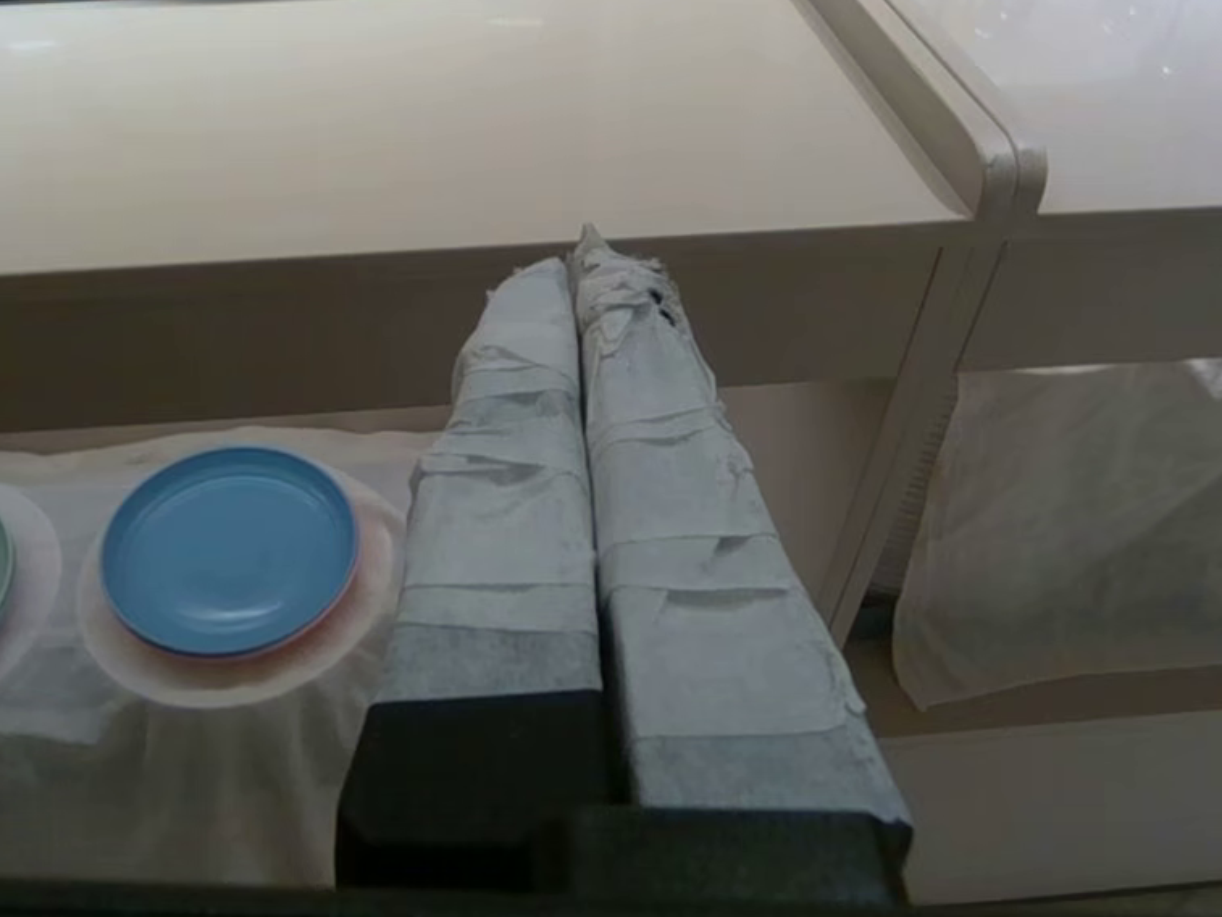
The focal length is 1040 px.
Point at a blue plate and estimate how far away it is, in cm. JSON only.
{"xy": [230, 536], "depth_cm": 81.5}
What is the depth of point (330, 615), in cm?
76.3
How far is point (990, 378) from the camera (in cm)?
66.2
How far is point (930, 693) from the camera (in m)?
0.796
